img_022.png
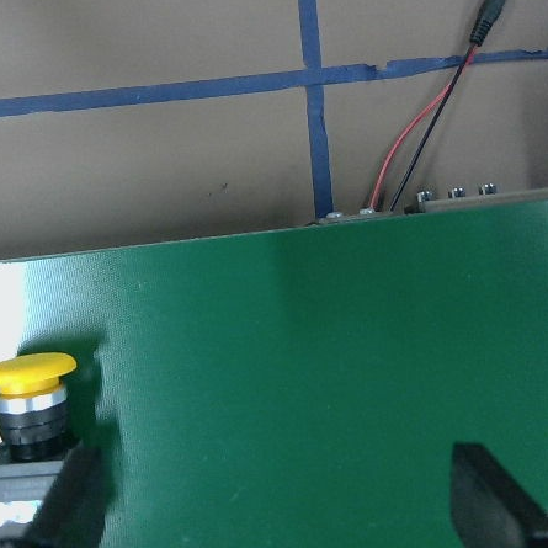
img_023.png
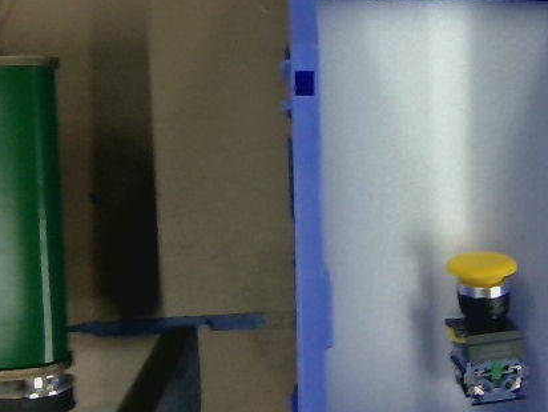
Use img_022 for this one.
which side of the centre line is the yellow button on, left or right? Left
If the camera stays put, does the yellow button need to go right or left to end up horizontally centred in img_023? Left
